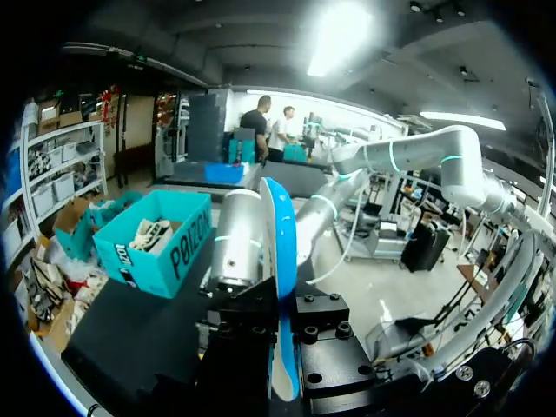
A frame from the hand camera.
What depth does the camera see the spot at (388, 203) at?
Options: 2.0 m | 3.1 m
2.0 m
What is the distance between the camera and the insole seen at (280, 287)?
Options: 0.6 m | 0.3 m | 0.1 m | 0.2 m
0.1 m
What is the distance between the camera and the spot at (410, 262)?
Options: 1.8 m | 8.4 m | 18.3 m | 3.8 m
1.8 m
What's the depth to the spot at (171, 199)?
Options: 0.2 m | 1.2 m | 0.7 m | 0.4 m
0.7 m
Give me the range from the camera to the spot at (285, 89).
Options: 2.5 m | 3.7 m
3.7 m
